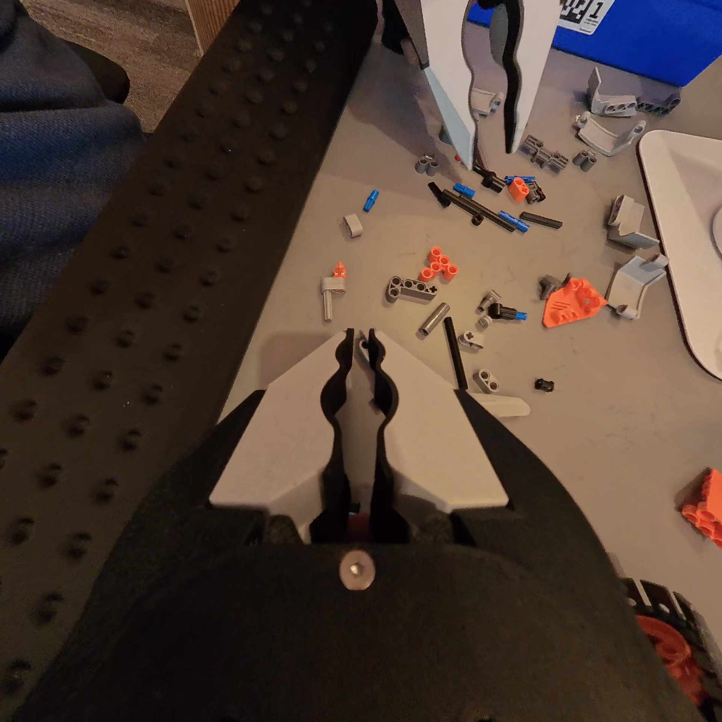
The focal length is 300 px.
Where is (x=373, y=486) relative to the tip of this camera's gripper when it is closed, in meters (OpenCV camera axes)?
(0.006, 0.082, 0.010)

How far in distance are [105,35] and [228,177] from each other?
186.1cm

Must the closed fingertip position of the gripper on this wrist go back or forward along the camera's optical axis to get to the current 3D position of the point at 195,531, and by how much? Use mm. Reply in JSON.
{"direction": "back", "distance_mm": 94}

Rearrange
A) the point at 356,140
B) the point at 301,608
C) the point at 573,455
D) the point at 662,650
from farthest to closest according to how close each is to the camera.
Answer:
1. the point at 356,140
2. the point at 573,455
3. the point at 662,650
4. the point at 301,608

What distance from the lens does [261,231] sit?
176 mm

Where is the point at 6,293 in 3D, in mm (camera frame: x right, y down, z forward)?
(-179, -34, 153)

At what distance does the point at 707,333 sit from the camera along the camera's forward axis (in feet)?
0.697

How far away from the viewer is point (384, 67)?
0.250m

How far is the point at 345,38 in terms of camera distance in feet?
0.751

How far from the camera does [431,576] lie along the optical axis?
49 mm

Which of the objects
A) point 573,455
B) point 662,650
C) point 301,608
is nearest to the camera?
point 301,608

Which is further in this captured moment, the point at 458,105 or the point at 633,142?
the point at 633,142

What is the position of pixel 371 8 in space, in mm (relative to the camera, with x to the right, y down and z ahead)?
(8, -288, 247)

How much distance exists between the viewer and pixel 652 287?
0.222 m

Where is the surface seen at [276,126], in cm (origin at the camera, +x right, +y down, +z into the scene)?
(-5.5, -15.1, 19.5)

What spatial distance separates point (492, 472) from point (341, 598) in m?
0.042

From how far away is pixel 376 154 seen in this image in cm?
22.5

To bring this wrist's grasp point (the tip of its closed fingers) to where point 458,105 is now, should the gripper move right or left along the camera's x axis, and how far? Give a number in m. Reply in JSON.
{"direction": "right", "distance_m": 0.058}

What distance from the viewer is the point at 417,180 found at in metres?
0.224

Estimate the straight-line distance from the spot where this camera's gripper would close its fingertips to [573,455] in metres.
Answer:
0.147

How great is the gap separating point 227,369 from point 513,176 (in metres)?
0.252

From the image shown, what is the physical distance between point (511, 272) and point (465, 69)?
0.120 meters

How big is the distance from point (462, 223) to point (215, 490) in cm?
22.4

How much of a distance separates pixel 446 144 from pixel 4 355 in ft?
1.011

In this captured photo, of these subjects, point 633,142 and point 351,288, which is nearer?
point 351,288

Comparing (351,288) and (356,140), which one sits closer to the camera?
(351,288)

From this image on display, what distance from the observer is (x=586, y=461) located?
0.181 m
